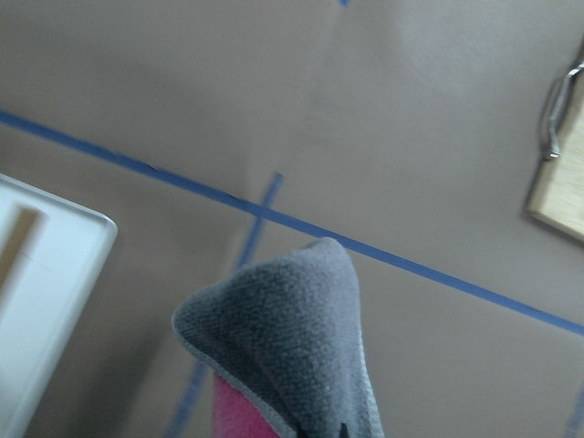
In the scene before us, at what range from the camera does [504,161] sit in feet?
1.411

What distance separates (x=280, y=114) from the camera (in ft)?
1.252

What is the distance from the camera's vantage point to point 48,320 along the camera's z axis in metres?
0.342

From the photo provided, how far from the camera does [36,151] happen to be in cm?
34.1

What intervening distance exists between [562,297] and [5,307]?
526 mm

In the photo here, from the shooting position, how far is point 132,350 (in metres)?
0.357

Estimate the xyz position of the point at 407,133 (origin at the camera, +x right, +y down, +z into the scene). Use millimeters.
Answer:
(110, -84, 408)

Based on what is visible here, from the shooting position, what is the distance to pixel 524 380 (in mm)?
441

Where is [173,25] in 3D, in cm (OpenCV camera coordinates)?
(-10.1, -16.8, 36.2)

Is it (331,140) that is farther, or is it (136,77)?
(331,140)

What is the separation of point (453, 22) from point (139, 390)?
1.471ft

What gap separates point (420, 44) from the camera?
0.409 meters

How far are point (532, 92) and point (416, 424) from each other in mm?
355

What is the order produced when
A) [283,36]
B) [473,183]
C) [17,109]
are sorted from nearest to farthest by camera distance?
[17,109]
[283,36]
[473,183]

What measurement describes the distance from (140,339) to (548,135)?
44.5cm

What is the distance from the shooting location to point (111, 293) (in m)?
0.354

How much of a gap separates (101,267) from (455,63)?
379 millimetres

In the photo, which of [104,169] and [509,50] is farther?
[509,50]

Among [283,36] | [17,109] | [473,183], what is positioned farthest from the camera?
[473,183]

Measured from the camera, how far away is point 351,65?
1.296 ft

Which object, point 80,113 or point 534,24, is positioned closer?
point 80,113

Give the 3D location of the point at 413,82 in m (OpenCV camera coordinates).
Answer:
(0.117, -0.134, 0.408)

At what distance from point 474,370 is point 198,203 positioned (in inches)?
12.52
